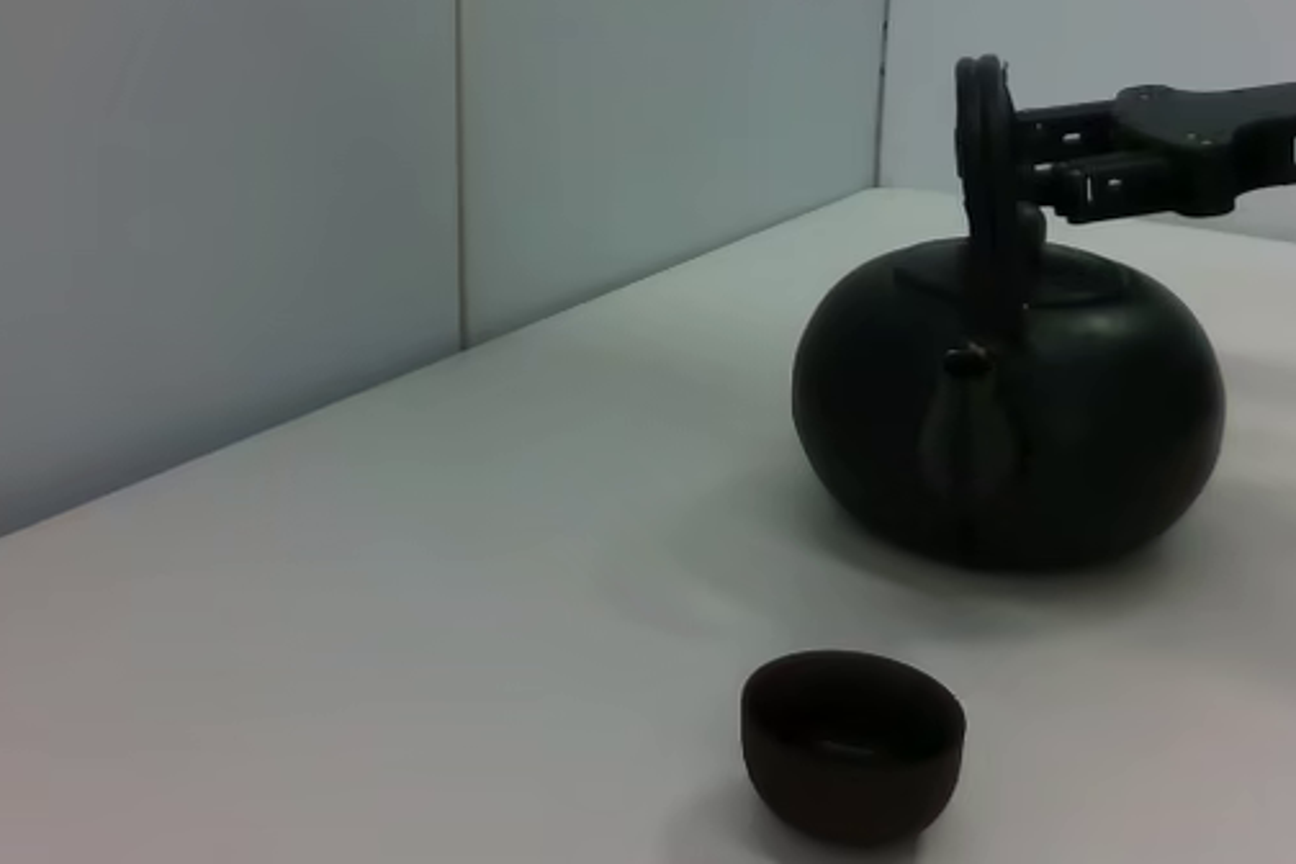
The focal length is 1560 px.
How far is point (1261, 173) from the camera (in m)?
0.479
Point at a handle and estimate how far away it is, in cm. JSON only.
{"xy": [978, 145], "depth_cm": 48.0}
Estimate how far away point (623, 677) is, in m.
0.433
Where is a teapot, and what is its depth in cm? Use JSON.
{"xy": [1004, 415], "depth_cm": 45.5}
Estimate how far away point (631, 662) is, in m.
0.443
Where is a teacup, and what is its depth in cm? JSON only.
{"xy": [855, 741], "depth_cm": 39.0}
